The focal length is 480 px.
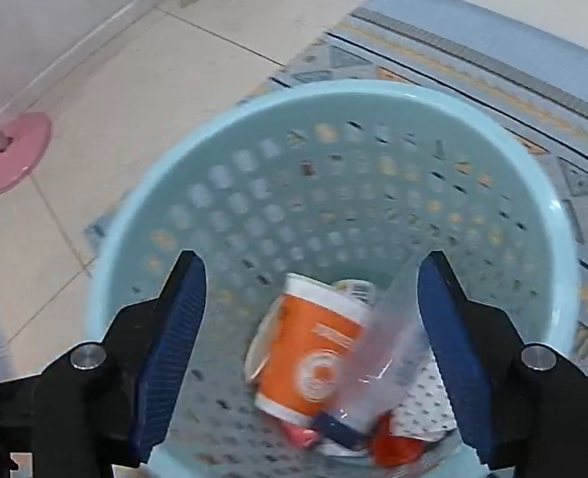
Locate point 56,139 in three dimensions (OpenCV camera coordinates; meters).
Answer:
(-0.810, -0.307, 1.464)

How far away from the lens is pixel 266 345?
40.3cm

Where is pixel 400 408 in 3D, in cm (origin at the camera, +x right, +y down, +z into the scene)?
(7.9, 13.4, 35.0)

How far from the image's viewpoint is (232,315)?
0.387 m

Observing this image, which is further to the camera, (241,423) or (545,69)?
(545,69)

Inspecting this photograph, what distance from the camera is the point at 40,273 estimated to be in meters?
1.184

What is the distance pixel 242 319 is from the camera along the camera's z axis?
399 millimetres

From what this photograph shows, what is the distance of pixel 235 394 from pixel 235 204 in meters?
0.150

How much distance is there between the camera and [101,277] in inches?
10.75

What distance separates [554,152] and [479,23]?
0.270 metres

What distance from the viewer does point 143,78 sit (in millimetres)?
1489

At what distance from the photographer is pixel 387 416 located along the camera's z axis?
356 mm

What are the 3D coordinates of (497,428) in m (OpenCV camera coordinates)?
(0.032, 0.032, 0.068)

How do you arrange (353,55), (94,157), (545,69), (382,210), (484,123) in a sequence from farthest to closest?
1. (94,157)
2. (353,55)
3. (545,69)
4. (382,210)
5. (484,123)

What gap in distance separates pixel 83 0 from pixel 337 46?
1.346 m

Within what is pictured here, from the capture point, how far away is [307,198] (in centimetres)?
37.7

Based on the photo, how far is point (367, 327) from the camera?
36.7 centimetres

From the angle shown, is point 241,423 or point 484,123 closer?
point 484,123

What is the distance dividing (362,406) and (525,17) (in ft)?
2.025

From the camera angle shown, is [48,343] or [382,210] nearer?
[382,210]

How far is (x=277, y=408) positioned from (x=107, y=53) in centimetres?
167.8

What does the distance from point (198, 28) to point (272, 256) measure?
140.7cm

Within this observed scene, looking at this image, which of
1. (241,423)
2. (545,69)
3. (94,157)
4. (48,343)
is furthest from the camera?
(94,157)
